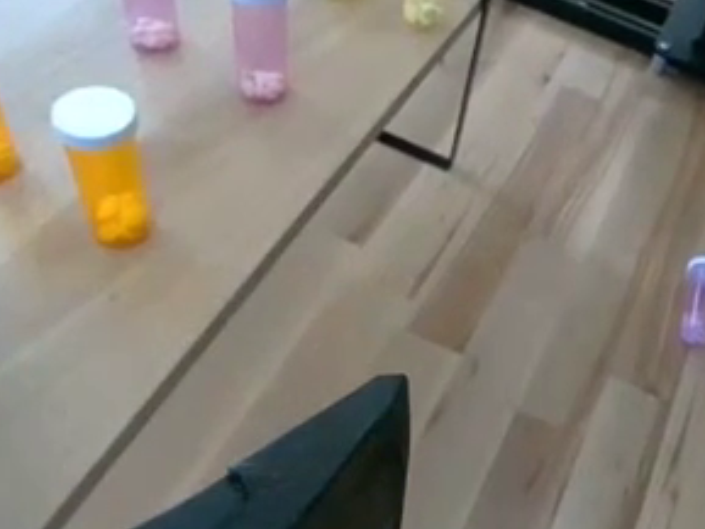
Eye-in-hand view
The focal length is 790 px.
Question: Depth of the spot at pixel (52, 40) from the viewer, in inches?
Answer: 16.4 in

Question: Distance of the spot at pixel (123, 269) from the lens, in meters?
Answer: 0.333 m

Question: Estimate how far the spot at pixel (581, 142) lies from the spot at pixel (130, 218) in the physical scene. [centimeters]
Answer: 39.6 cm

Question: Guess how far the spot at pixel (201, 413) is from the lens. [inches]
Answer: 18.2 in

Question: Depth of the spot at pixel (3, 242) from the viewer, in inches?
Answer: 13.3 in

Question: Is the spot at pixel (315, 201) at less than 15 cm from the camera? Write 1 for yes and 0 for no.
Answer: 0

